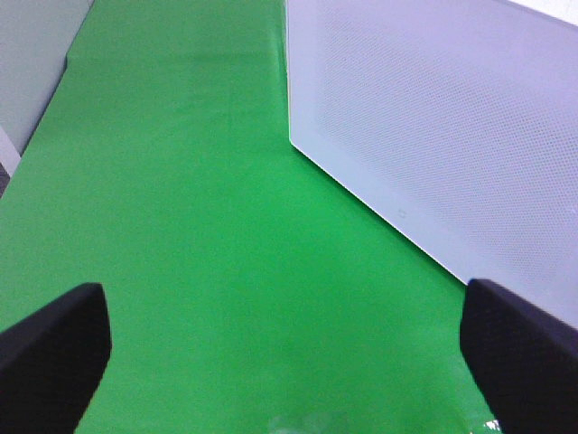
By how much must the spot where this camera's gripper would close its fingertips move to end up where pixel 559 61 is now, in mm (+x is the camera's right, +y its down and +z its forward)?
(149, -106, 125)

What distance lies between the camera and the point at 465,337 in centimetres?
12.0

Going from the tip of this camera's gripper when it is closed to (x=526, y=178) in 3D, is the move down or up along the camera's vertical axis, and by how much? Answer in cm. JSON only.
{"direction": "up", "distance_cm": 4.4}

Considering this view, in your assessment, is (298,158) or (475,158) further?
(298,158)

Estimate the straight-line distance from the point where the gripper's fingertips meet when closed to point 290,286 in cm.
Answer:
30.8

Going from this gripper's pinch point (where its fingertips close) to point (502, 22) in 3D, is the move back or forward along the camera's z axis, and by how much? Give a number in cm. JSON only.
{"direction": "forward", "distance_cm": 14.1}

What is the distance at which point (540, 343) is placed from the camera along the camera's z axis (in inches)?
3.50

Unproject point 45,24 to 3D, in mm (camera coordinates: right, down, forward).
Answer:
(-346, -247, 645)

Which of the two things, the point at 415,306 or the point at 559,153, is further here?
the point at 415,306

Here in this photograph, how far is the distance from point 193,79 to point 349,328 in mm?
432

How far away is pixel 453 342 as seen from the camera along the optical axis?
1.259ft

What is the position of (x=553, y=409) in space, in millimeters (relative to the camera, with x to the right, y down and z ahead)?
(50, 40, 85)

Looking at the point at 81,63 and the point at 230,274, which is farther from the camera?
the point at 81,63

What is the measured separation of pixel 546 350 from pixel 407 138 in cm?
30.1

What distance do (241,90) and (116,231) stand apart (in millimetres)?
270

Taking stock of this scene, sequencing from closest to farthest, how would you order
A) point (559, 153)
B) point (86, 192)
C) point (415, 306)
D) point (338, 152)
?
1. point (559, 153)
2. point (415, 306)
3. point (338, 152)
4. point (86, 192)

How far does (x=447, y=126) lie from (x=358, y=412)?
0.230 metres

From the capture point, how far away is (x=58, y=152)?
55.8 centimetres

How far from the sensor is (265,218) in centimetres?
47.9

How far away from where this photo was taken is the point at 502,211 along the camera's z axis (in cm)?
33.0

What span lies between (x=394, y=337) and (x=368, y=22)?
262 millimetres

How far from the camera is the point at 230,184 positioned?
51.3cm

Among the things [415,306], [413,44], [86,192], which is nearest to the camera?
[413,44]

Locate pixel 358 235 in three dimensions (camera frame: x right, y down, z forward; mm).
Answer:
(73, 39, 460)

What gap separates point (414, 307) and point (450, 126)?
0.170 metres

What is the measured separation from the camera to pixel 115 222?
0.481 metres

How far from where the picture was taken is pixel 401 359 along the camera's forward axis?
376 millimetres
